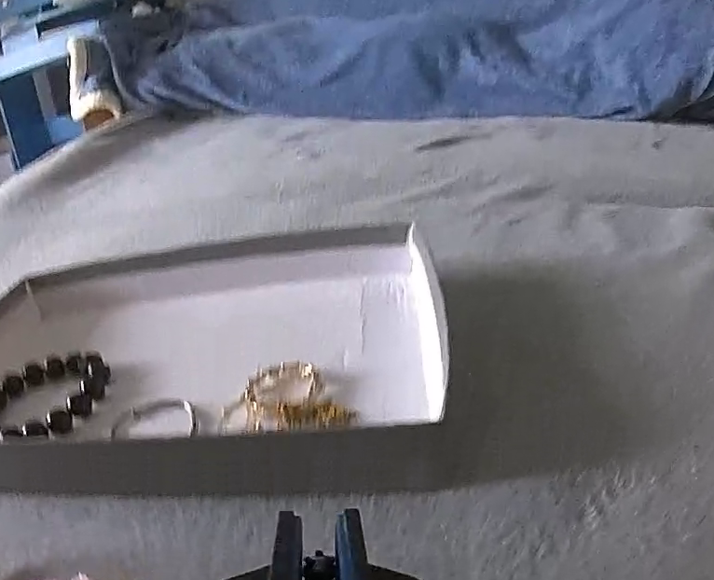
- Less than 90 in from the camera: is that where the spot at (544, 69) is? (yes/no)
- yes
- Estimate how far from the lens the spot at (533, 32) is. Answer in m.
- roughly 0.956 m
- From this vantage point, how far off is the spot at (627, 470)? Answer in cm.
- roughly 21.2 cm
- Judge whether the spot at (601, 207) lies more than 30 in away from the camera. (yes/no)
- no
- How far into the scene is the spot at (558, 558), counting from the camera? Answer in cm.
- roughly 17.9 cm
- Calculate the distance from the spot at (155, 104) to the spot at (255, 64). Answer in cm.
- roughly 21.2 cm
